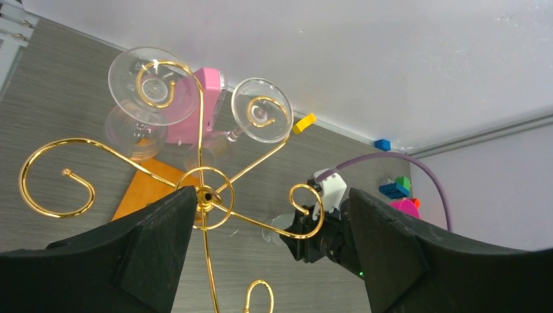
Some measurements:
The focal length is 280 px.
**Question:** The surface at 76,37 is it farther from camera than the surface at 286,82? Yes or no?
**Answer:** no

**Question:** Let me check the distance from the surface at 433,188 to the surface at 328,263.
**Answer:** Close to 55.5 centimeters.

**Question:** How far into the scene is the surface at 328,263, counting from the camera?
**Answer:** I'd say 71.5 centimeters.

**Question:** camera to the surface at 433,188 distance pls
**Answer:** About 102.0 centimeters.

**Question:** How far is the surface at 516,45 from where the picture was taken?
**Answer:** About 53.3 centimeters.

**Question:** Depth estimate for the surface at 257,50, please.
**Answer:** About 57.9 centimeters from the camera.

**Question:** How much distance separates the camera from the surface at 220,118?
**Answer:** Roughly 65.1 centimeters.

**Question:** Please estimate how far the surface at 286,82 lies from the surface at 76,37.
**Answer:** roughly 43.2 centimeters

